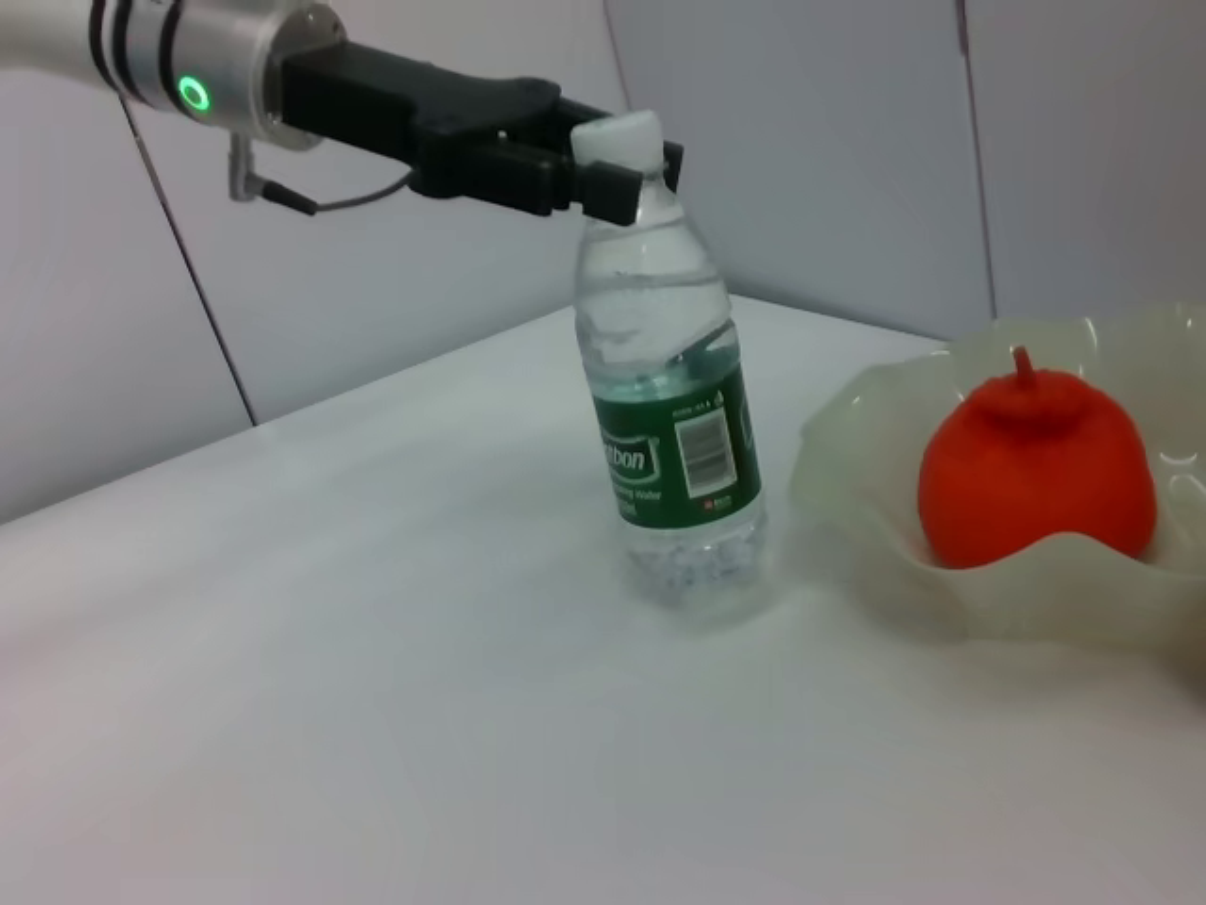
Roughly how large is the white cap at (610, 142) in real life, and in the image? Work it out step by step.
True size ≈ 3.3 cm
Endpoints: (571, 142), (662, 142)
Size in the image = 662 − 571 = 91 px
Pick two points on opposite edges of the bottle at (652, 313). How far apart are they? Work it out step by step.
True size ≈ 20.0 cm
Endpoints: (611, 120), (712, 590)
Size in the image = √((712 − 611)² + (590 − 120)²) = 481 px
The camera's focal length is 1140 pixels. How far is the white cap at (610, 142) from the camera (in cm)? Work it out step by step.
Distance = focal length × true size ÷ size in the image = 1140 × 3.3 ÷ 91 = 41.3 cm
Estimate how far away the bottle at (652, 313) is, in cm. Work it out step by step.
Distance = focal length × true size ÷ size in the image = 1140 × 20.0 ÷ 481 = 47.4 cm
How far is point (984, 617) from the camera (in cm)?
39.8
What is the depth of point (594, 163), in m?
0.41
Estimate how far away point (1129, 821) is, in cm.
32.6
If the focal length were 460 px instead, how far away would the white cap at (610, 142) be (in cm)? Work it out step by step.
Distance = focal length × true size ÷ size in the image = 460 × 3.3 ÷ 91 = 16.7 cm
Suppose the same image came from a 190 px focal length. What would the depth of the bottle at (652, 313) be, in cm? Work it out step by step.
Distance = focal length × true size ÷ size in the image = 190 × 20.0 ÷ 481 = 7.9 cm
